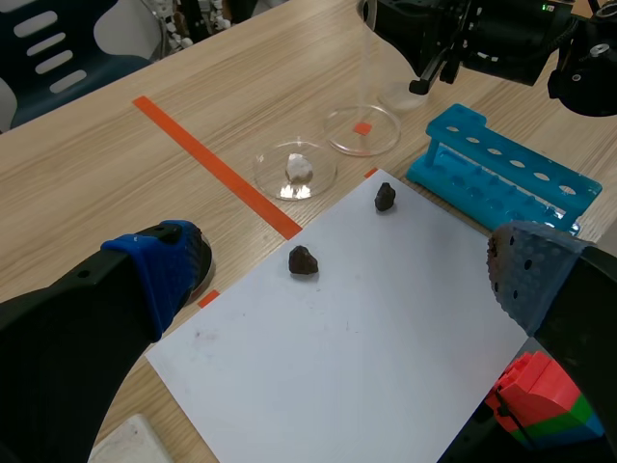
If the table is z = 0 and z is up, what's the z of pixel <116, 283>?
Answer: Around 23.4 cm.
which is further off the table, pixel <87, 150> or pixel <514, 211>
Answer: Pixel <514, 211>.
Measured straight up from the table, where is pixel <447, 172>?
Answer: Around 2.2 cm.
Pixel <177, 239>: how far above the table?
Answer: Around 22.2 cm.
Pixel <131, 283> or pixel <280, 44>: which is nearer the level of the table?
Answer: Pixel <280, 44>.
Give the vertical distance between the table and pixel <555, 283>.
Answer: Around 22.8 cm.
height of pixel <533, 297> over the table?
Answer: Around 22.0 cm.
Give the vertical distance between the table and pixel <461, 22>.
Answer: Around 16.8 cm.
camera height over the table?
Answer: Around 30.6 cm.
